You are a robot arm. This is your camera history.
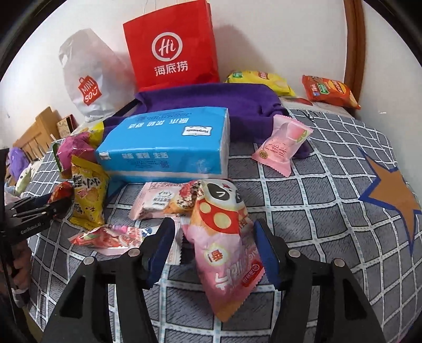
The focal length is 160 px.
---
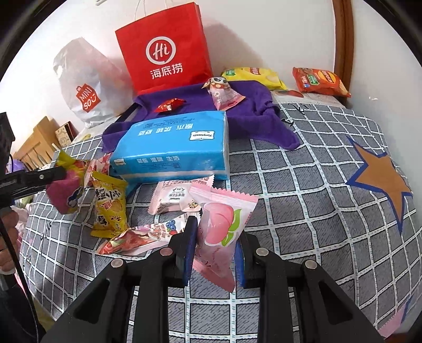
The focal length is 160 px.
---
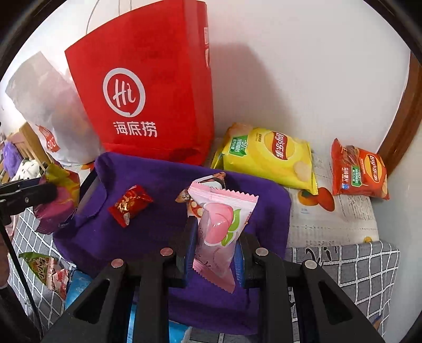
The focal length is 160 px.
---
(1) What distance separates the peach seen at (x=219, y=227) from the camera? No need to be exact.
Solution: The depth is 9 cm.
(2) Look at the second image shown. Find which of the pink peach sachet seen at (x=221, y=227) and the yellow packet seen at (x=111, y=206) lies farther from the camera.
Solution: The yellow packet is deeper.
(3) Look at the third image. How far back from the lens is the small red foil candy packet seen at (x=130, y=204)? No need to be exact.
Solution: The camera is 21 cm from the small red foil candy packet seen at (x=130, y=204).
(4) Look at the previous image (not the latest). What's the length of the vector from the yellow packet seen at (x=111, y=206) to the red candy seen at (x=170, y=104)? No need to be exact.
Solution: approx 26 cm
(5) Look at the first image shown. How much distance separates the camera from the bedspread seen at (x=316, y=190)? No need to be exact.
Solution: Close to 15 cm.
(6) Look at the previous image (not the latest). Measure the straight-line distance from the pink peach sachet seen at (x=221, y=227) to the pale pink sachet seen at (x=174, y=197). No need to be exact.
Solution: They're about 10 cm apart.
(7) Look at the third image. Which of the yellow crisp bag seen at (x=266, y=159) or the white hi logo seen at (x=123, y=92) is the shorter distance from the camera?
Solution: It looks like the white hi logo is nearer.
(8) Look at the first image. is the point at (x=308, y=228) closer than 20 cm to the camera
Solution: Yes
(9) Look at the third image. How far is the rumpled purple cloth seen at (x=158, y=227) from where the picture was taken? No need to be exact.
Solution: Looks like 22 cm.
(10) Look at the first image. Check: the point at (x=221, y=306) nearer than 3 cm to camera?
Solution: No
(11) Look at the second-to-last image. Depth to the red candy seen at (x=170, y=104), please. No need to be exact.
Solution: 33 cm from the camera.
